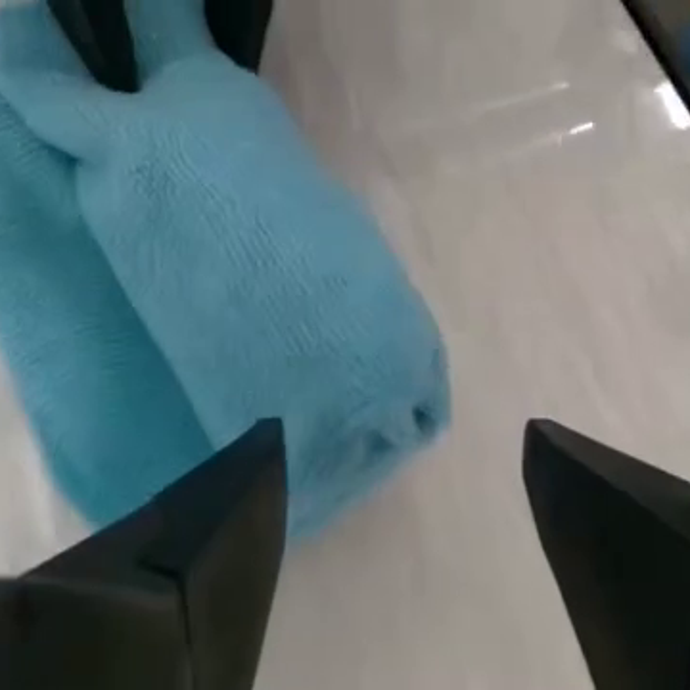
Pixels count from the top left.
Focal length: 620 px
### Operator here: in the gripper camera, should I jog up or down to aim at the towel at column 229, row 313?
up

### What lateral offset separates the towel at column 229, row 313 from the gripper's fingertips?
1.4 inches left

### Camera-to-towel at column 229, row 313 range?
~5.1 inches

